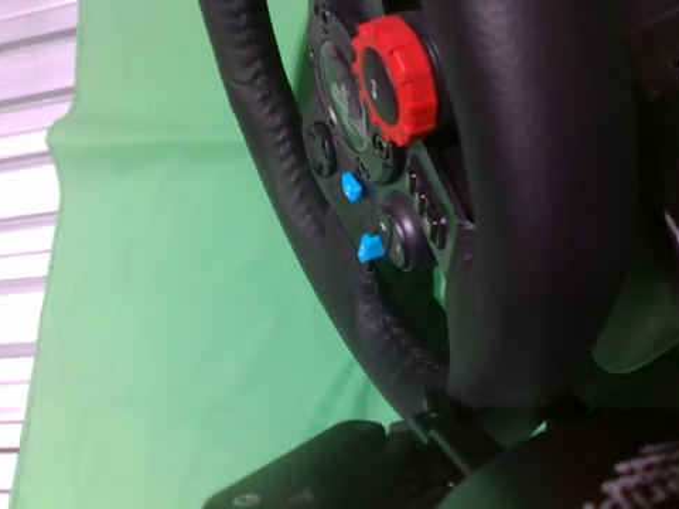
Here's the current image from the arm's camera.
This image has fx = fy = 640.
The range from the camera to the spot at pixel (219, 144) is 42.7 centimeters.
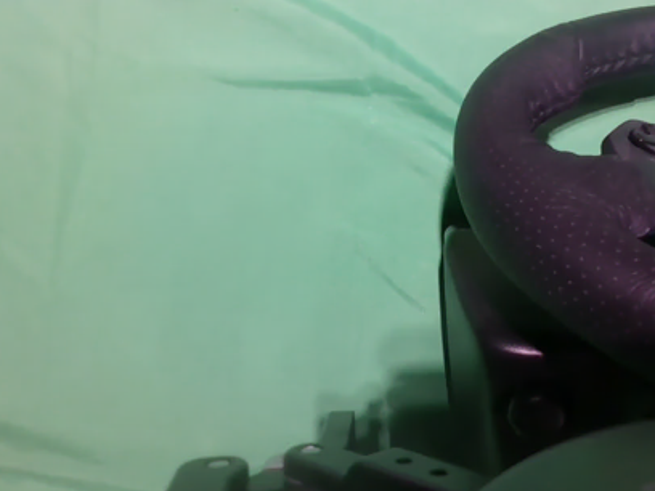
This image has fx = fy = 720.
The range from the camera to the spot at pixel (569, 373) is 28.8 centimeters.
